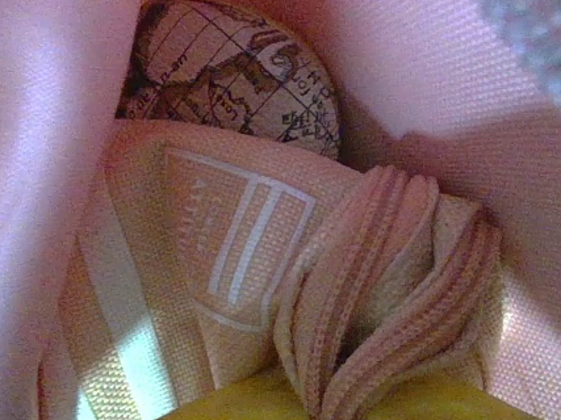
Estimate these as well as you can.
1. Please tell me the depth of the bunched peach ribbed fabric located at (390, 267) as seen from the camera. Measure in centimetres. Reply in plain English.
It's about 7.7 cm away.
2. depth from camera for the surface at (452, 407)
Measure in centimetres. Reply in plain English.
Close to 7.0 cm.
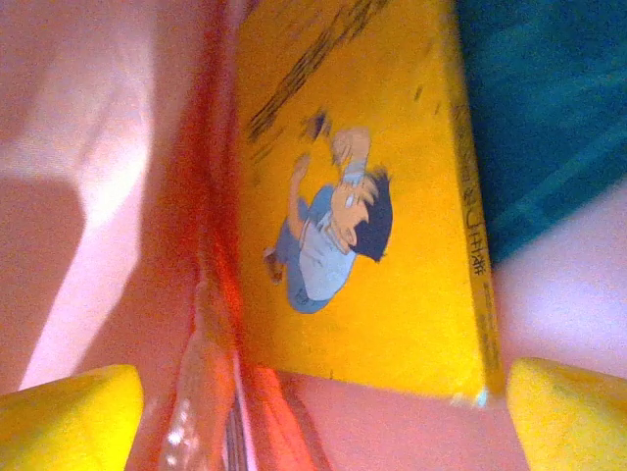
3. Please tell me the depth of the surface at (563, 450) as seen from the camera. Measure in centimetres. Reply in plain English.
It's about 7.4 cm away.
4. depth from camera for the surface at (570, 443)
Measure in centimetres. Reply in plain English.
Close to 7.2 cm.
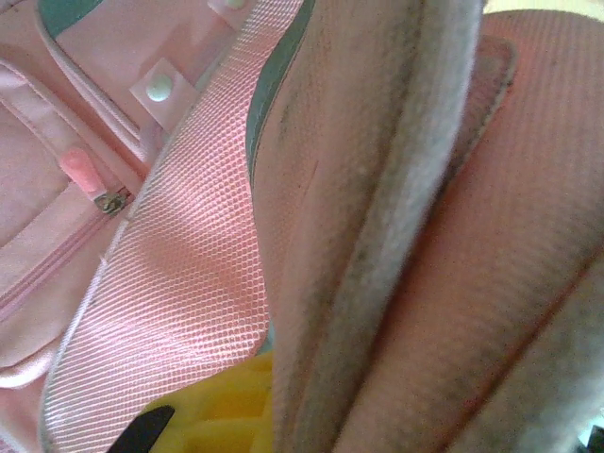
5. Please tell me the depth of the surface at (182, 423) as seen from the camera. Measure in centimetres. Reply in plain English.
It's about 5.9 cm away.
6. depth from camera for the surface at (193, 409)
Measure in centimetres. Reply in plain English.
Close to 6.3 cm.
